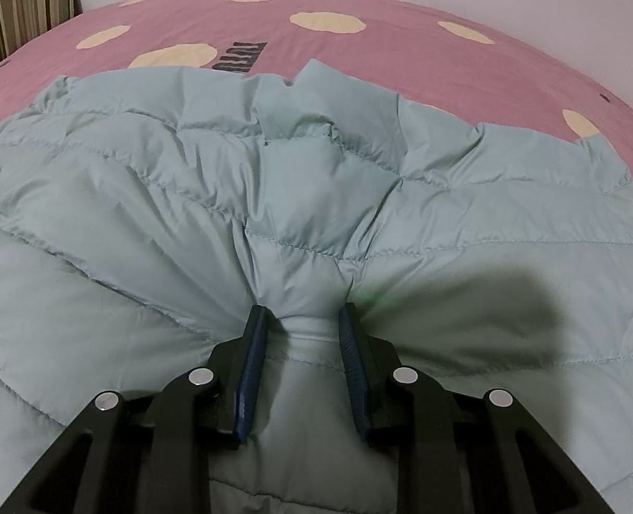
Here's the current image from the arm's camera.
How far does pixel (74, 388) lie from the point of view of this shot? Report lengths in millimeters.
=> Approximately 71 mm.
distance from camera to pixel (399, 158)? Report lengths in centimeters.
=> Approximately 14.2 cm.
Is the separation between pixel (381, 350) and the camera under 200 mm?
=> Yep.
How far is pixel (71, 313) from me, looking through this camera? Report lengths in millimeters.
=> Approximately 87 mm.
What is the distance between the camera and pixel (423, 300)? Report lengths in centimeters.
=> Approximately 11.0 cm.
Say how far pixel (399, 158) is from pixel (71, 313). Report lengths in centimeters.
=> Approximately 15.2 cm.
